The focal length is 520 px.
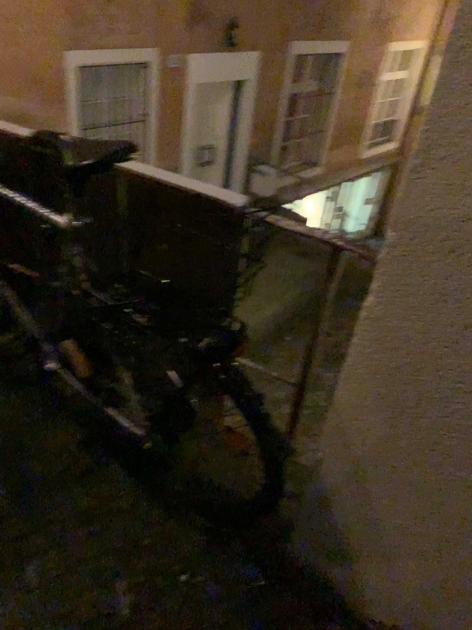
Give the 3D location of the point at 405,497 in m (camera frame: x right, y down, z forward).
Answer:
(0.36, 0.40, 1.10)

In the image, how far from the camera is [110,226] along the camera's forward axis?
1.55m

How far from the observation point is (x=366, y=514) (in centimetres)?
121

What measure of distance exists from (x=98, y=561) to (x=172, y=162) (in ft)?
3.55

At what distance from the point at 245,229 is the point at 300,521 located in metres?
0.89

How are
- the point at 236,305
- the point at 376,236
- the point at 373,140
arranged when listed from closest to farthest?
the point at 373,140 < the point at 376,236 < the point at 236,305

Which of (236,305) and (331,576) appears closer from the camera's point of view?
(236,305)

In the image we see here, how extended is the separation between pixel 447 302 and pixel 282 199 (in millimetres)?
474

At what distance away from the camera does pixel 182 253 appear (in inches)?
58.5

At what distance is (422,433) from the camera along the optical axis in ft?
3.32

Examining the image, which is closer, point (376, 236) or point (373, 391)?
point (376, 236)

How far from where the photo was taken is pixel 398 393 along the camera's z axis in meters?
1.02

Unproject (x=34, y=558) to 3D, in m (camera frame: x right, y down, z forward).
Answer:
(-0.53, 0.66, 1.39)

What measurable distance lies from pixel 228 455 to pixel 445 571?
0.72m

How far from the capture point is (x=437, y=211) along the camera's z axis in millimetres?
830

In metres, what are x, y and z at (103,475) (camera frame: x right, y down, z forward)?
(-0.41, 0.52, 1.63)

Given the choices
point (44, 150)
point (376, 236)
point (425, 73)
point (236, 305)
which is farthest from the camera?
point (44, 150)

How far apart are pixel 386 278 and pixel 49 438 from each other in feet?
4.20

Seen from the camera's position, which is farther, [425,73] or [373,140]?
[373,140]

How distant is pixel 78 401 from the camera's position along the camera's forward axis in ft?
6.12

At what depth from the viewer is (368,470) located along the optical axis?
44.9 inches

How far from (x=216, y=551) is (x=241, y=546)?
2.9 inches

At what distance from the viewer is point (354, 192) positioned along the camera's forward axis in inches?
34.1
